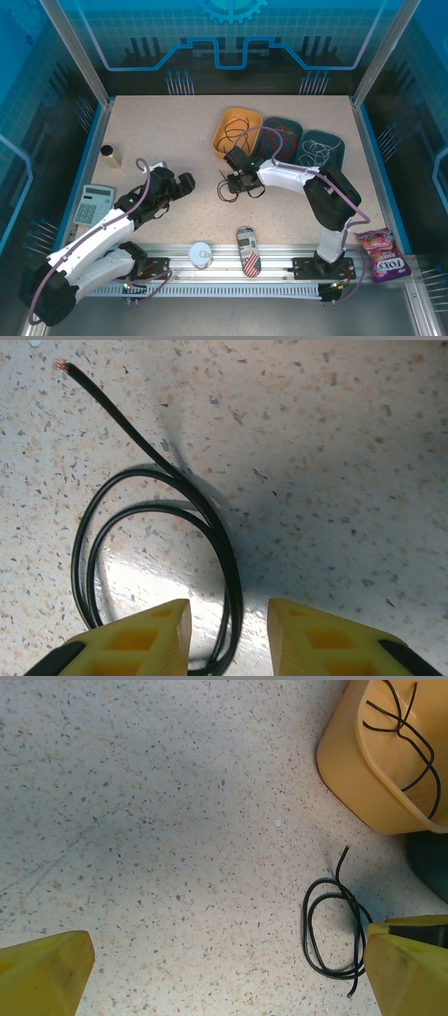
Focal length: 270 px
The coil @ column 335, row 921 sits 0.26 m from the camera.
The camera sees the spot at pixel column 99, row 939 at a depth of 0.17 m.
The spot at pixel column 42, row 995 lies at roughly 0.07 m from the camera.
